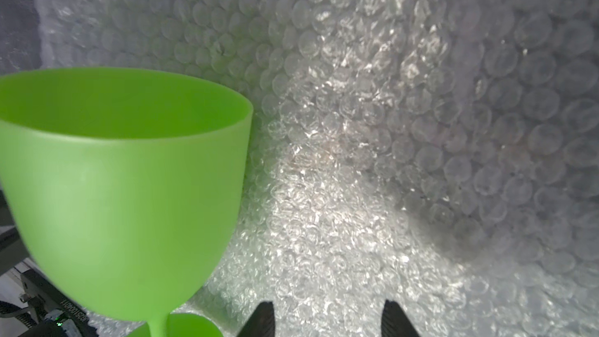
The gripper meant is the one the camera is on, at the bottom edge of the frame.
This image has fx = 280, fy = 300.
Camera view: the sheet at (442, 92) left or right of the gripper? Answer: right
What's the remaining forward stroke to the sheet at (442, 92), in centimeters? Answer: roughly 4.1 cm
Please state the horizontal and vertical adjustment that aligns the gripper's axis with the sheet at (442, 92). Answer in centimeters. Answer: right: 4.3 cm, up: 6.3 cm
